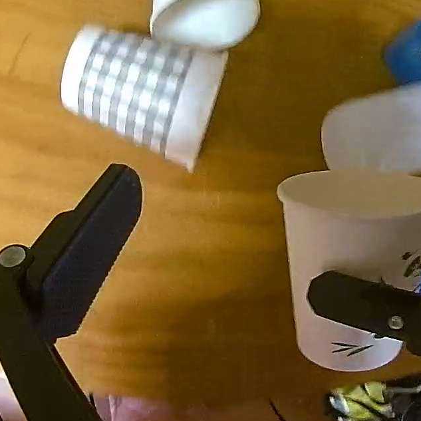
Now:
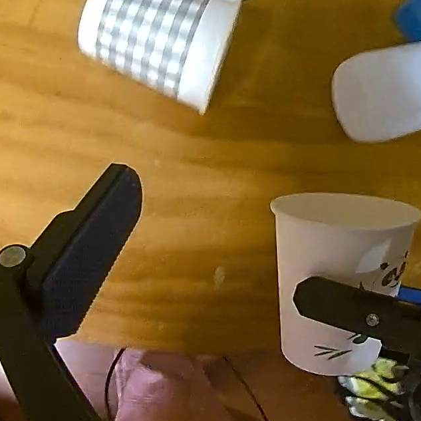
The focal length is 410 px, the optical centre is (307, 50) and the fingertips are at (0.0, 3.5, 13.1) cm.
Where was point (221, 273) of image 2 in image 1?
[213, 323]
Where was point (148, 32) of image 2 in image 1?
[132, 90]
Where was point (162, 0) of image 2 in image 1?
[146, 56]
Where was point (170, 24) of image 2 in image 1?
[155, 81]
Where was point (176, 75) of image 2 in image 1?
[162, 135]
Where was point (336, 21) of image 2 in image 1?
[324, 64]
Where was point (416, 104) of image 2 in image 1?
[406, 149]
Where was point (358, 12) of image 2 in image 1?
[347, 53]
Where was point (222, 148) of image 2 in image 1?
[211, 201]
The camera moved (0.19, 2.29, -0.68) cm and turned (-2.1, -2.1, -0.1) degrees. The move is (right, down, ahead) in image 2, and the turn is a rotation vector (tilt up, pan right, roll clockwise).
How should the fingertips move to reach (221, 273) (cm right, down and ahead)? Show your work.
In image 1: (213, 323)
Lens distortion: too large to triangulate
Estimated depth ≈ 21.8 cm
Right of the camera ≈ -5.2 cm
Down from the camera ≈ 13.5 cm
From the fingertips = (right, down, depth) − fingertips = (-5.2, 13.5, 21.8) − (0.0, 3.5, 13.1) = (-5.2, 10.0, 8.7) cm
Between the fingers? no
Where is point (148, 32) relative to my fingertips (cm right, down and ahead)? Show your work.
In image 1: (132, 90)
Lens distortion: too large to triangulate
Estimated depth ≈ 20.6 cm
Right of the camera ≈ -8.5 cm
Down from the camera ≈ -1.0 cm
From the fingertips = (right, down, depth) − fingertips = (-8.5, -1.0, 20.6) − (0.0, 3.5, 13.1) = (-8.5, -4.5, 7.5) cm
Between the fingers? no
